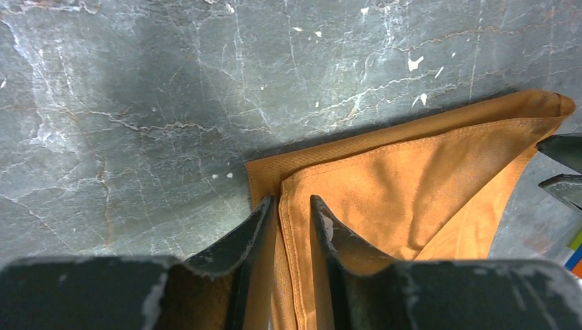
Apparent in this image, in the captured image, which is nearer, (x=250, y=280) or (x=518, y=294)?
(x=518, y=294)

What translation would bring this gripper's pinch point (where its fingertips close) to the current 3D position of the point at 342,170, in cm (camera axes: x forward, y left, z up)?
(2.2, -2.9, 1.6)

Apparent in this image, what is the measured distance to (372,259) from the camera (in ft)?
0.242

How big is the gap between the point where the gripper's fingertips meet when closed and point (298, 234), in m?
0.033

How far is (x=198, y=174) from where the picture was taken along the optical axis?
0.137 metres

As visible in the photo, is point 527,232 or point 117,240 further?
point 527,232

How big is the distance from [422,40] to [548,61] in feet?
0.451

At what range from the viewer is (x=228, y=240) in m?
0.091

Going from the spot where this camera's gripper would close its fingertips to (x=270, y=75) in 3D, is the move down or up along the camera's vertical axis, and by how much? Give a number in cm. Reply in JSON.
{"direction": "up", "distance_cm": 5.9}

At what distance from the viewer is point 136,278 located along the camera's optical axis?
1.26 inches

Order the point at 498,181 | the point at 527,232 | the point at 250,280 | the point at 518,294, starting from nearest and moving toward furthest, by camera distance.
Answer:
the point at 518,294 < the point at 250,280 < the point at 498,181 < the point at 527,232

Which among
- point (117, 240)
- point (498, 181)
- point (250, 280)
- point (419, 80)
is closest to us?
point (250, 280)

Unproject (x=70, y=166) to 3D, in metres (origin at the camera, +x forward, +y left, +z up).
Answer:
(0.112, 0.086, 0.000)

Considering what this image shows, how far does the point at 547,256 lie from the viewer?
17.21 inches

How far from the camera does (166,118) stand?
0.120m

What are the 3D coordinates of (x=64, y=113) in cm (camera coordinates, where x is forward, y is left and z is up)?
(10.4, 8.2, 1.9)

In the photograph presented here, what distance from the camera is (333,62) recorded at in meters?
0.143

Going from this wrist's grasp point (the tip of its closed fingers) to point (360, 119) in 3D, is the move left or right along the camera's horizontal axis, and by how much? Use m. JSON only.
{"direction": "right", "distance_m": 0.038}

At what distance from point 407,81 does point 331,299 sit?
13.9 cm

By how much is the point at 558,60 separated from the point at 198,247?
11.56 inches

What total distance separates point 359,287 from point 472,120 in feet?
0.653

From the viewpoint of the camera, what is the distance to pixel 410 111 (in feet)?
0.592

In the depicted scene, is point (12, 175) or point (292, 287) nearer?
point (12, 175)

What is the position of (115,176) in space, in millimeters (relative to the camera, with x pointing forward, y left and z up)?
(121, 74, -4)

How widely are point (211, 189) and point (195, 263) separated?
0.074m

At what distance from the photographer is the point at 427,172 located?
208 millimetres
